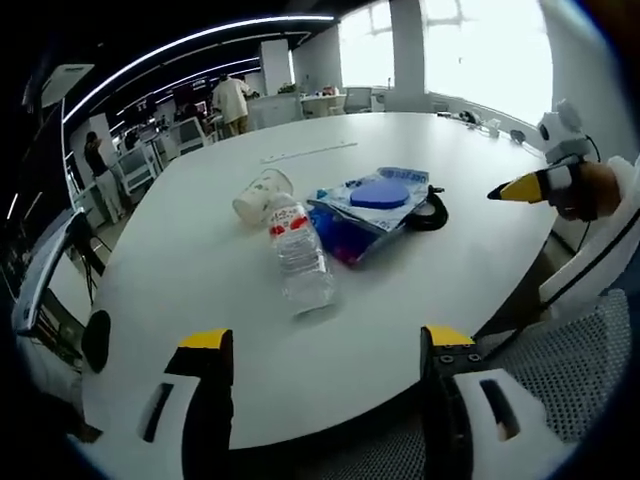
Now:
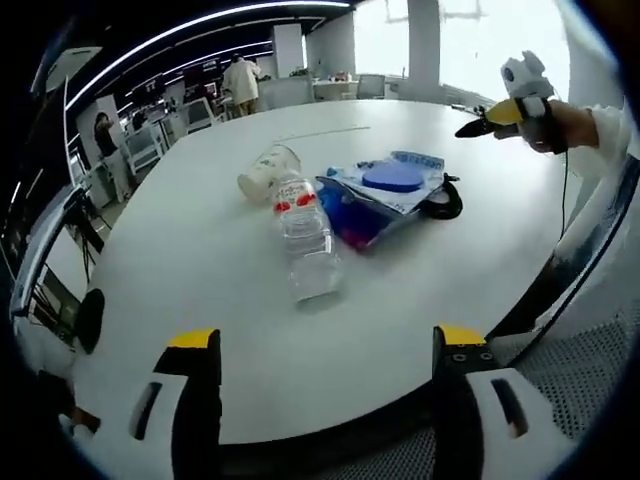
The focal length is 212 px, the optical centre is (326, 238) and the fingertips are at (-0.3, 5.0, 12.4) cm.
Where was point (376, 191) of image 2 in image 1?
[364, 210]
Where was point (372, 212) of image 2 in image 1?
[360, 230]
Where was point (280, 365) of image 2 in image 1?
[283, 373]
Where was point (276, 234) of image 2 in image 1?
[272, 254]
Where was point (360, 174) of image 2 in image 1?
[348, 193]
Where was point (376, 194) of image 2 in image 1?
[363, 213]
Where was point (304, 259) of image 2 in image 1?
[299, 277]
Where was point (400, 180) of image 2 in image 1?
[386, 197]
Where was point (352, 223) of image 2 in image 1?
[343, 240]
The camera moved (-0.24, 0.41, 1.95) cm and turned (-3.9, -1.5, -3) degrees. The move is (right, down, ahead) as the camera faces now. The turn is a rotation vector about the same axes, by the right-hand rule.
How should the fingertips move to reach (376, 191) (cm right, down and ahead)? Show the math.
Same point in image 1: (364, 210)
Lens distortion: small
With the camera's turn undone = (364, 210) rotated by (3.9, 1.5, 3) degrees = (372, 197)
Shift in y = 197 - 191 = 6 px, too small to triangulate
Depth ≈ 22.7 cm
Right of the camera ≈ 5.6 cm
Down from the camera ≈ -5.1 cm
From the fingertips = (right, down, depth) - fingertips = (5.6, -5.1, 22.7) - (-0.3, 5.0, 12.4) = (5.9, -10.1, 10.3) cm
Would closing now pinch that exact spot? no
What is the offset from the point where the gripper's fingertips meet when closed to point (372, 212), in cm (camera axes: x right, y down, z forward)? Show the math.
Same point in image 1: (360, 230)
Lens distortion: small
With the camera's turn undone = (360, 230) rotated by (3.9, 1.5, 3) degrees = (367, 217)
Shift in x = 367 - 372 = -5 px, too small to triangulate
Depth ≈ 23.9 cm
Right of the camera = (x - centre x) × depth / focal length = (372 - 326) × 23.9 / 212 = 5.2 cm
Down from the camera = (y - centre y) × depth / focal length = (212 - 238) × 23.9 / 212 = -2.9 cm
From the fingertips = (right, down, depth) - fingertips = (5.2, -2.9, 23.9) - (-0.3, 5.0, 12.4) = (5.5, -7.9, 11.5) cm
Would closing now pinch that exact spot? no
